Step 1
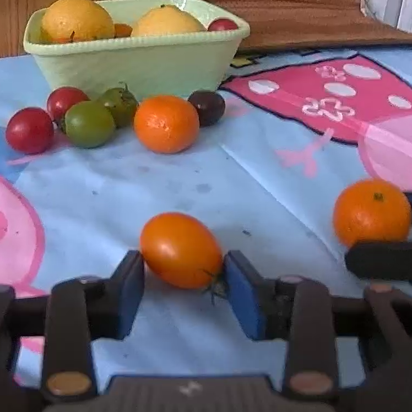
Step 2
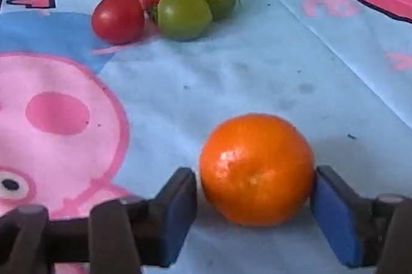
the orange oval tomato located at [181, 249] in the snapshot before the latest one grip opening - 0.03 meters
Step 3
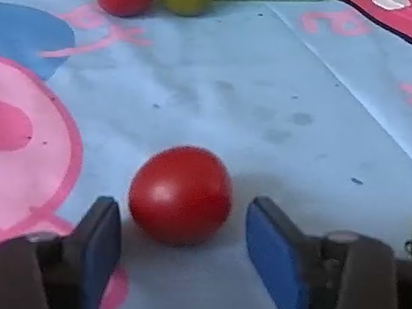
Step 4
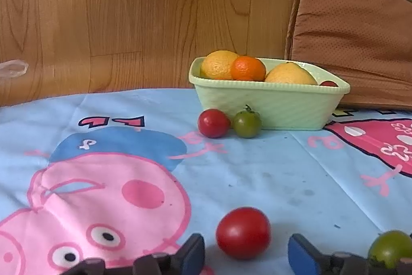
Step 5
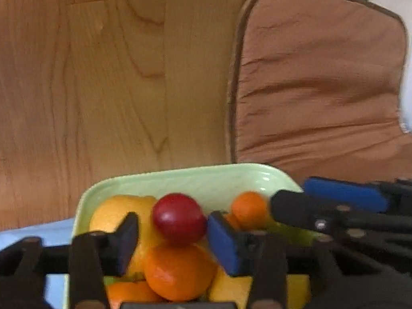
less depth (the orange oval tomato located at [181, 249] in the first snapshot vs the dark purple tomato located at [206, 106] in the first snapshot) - The orange oval tomato
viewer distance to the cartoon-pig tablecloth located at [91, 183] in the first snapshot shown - 0.22 meters
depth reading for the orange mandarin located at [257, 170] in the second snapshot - 0.14 meters
